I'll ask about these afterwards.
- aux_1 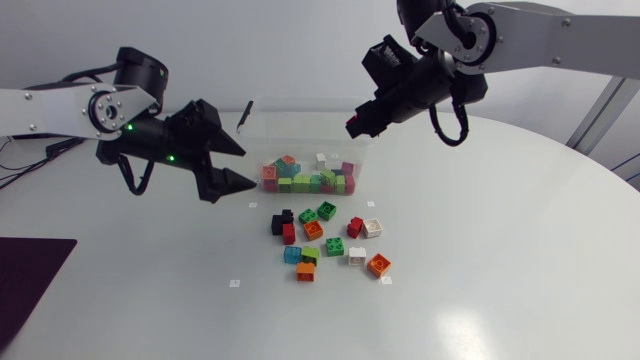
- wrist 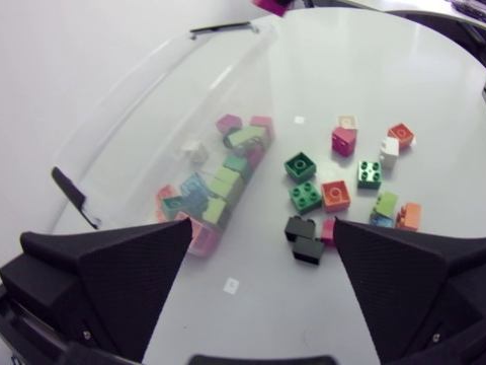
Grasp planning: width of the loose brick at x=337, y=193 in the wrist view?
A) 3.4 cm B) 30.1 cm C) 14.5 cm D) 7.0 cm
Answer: A
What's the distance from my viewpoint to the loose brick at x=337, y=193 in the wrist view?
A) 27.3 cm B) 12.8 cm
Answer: A
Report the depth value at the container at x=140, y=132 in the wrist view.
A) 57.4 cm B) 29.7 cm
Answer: B
